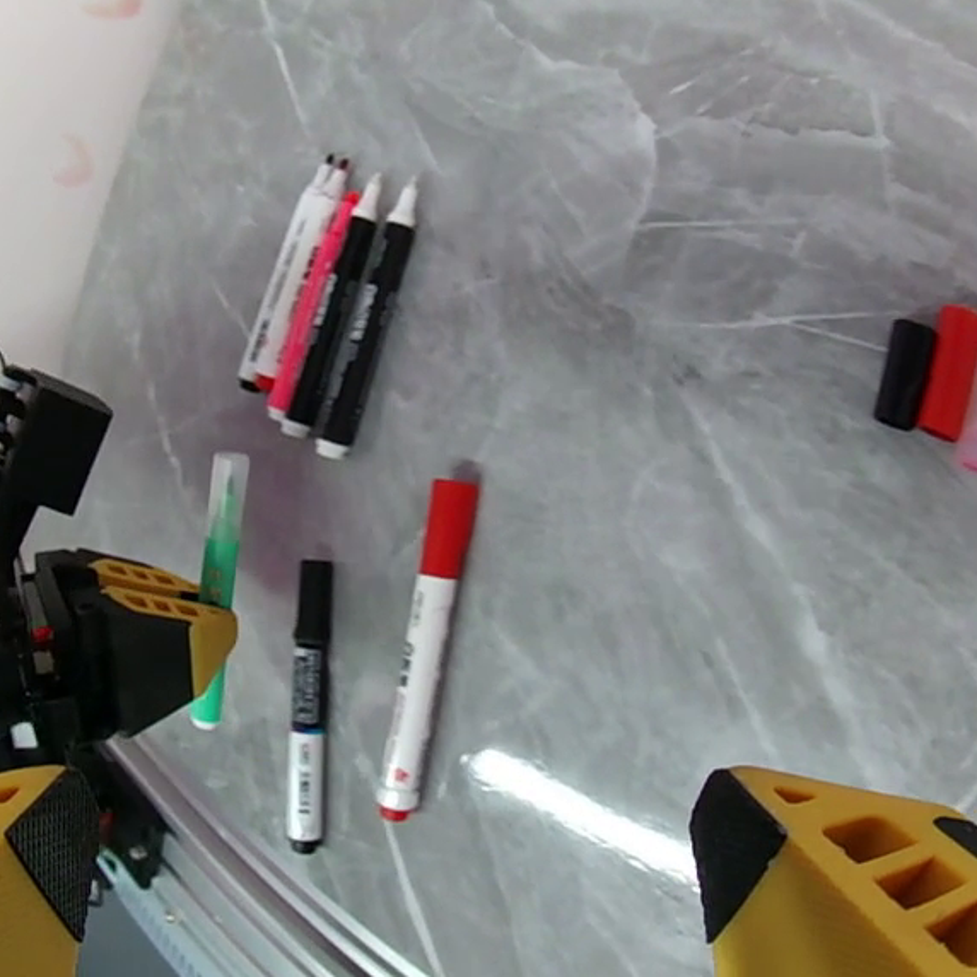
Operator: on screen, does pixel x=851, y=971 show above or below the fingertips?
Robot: below
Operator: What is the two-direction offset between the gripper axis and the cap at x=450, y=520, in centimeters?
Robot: 2.0 cm to the right, 6.3 cm down
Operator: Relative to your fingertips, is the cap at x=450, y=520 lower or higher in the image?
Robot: higher
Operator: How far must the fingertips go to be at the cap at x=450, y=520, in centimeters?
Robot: 19.3 cm
